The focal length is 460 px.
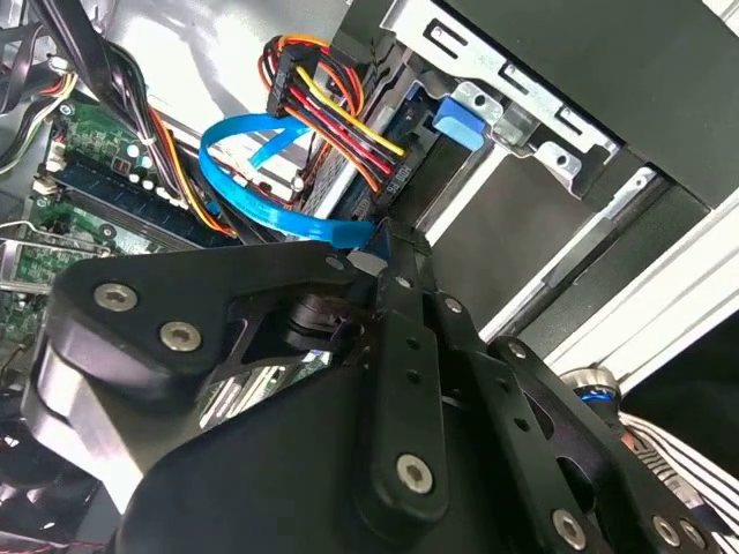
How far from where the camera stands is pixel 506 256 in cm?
22.4

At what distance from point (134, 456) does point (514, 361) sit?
8.5 centimetres

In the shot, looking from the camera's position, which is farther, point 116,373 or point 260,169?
point 260,169

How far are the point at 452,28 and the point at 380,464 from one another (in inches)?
4.34

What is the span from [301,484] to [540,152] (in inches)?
5.17

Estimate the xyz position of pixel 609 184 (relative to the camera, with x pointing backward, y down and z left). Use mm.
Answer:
(-147, -29, -78)

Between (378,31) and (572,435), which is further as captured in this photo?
(378,31)

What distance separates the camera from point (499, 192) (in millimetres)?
264

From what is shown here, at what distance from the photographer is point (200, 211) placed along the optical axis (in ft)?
0.869

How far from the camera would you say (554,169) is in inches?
6.12

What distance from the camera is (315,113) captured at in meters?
0.151

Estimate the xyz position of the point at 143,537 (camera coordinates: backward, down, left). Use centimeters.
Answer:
(-4.9, 2.9, 2.4)

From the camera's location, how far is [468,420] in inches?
3.51

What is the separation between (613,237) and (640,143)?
33mm

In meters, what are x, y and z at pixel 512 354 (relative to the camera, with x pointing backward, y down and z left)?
(-0.115, 0.020, -0.036)

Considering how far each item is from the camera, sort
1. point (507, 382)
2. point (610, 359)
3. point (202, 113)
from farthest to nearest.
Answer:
point (610, 359) → point (202, 113) → point (507, 382)

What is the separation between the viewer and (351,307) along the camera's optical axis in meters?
0.109

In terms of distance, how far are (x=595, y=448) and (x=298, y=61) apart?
13.5 cm

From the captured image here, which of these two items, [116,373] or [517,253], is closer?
[116,373]

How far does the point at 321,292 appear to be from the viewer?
4.17 inches

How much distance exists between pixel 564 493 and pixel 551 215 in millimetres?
146

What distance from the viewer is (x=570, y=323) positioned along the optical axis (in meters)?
0.173

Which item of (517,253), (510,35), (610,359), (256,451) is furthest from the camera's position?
(610,359)
